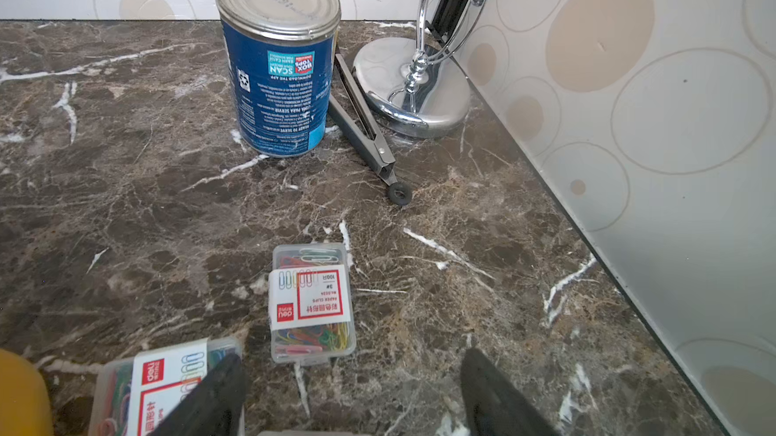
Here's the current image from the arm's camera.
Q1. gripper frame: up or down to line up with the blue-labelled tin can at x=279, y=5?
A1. Up.

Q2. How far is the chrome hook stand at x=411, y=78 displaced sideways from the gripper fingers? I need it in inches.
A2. Right: 2.5 in.

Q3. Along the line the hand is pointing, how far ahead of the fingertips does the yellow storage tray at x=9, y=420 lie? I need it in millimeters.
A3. 7 mm.

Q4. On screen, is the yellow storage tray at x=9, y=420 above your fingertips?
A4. No.

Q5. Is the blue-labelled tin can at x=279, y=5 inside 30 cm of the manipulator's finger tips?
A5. Yes.

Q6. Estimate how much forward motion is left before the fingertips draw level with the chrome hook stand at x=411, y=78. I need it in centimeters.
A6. 29.7 cm.

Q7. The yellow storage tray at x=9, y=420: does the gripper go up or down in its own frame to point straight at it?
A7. Down.

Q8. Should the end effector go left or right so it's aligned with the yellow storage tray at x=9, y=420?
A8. Left.

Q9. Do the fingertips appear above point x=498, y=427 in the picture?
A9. Yes.

